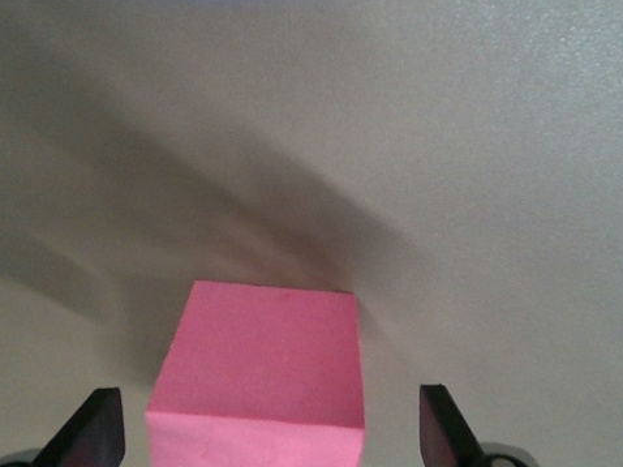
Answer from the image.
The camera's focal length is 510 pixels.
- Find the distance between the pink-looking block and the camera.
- 13.2 cm
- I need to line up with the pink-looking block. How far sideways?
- Left: 0.3 cm
